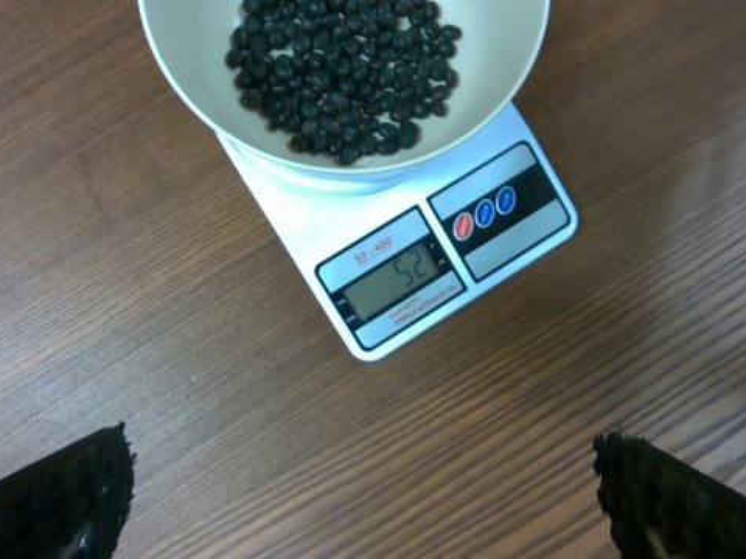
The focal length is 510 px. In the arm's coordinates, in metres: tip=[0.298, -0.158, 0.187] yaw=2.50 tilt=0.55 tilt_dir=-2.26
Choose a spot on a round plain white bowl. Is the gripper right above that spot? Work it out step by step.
Round plain white bowl: pixel (191, 25)
Where the gripper would land: (365, 371)
Offset right in the picture ~ -0.084 m
Offset up in the picture ~ 0.164 m
Picture right, in the arm's axes = (cos(yaw), sin(yaw)) = (cos(2.50), sin(2.50)) = (-0.801, 0.598)
Picture up, in the arm's axes = (-sin(yaw), cos(yaw)) = (-0.598, -0.801)
Move = offset right * picture right + offset up * picture up = -0.084 * (-0.801, 0.598) + 0.164 * (-0.598, -0.801) = (-0.031, -0.182) m
Goal = tip + move = (0.298, -0.158) + (-0.031, -0.182) = (0.267, -0.340) m
Distance to move = sqrt((-0.031)**2 + (-0.182)**2) = 0.185 m
Lined up (within 0.02 m)? 0.185 >= 0.02, so no
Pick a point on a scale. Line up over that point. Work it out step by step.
Scale: pixel (401, 249)
Where the gripper would land: (365, 371)
Offset right in the picture ~ 0.019 m
Offset up in the picture ~ 0.069 m
Picture right, in the arm's axes = (cos(yaw), sin(yaw)) = (cos(2.50), sin(2.50)) = (-0.801, 0.598)
Picture up, in the arm's axes = (-sin(yaw), cos(yaw)) = (-0.598, -0.801)
Move = offset right * picture right + offset up * picture up = 0.019 * (-0.801, 0.598) + 0.069 * (-0.598, -0.801) = (-0.056, -0.044) m
Goal = tip + move = (0.298, -0.158) + (-0.056, -0.044) = (0.242, -0.202) m
Distance to move = sqrt((-0.056)**2 + (-0.044)**2) = 0.071 m
Lined up before moving (within 0.02 m)? 0.071 >= 0.02, so no
